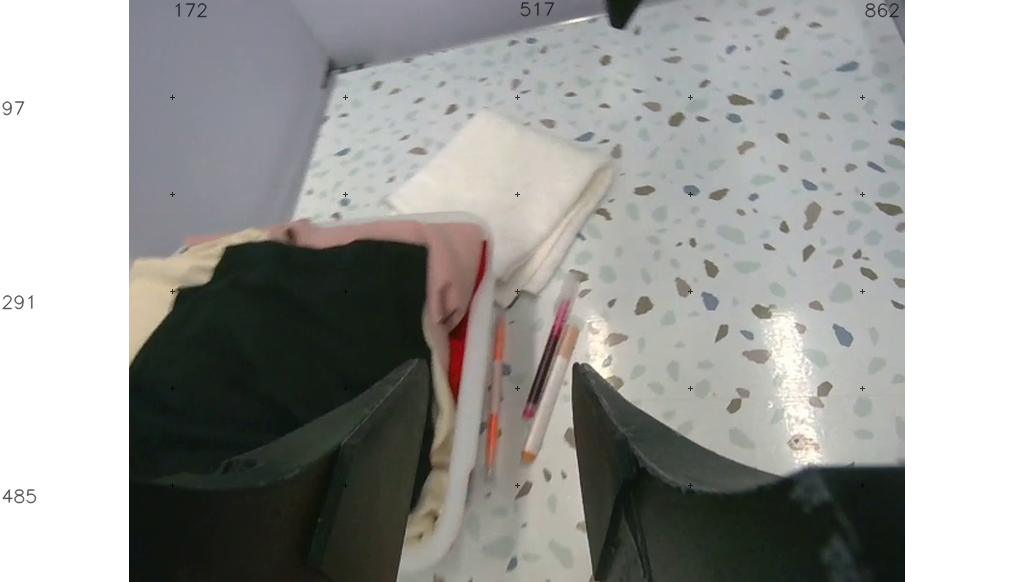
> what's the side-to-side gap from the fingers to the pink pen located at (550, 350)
3.2 centimetres right
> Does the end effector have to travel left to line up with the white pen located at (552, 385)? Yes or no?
No
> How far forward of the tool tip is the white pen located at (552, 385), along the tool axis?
13.7 centimetres
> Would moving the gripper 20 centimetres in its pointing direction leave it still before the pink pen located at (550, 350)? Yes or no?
No
